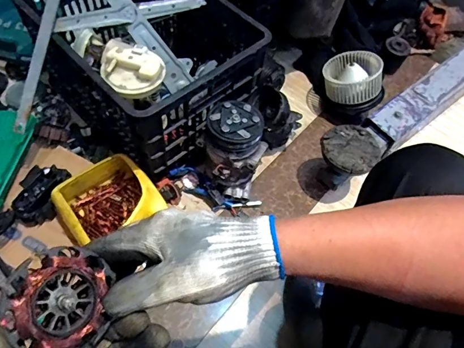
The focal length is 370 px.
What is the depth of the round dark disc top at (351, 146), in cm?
81.7
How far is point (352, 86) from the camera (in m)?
0.95
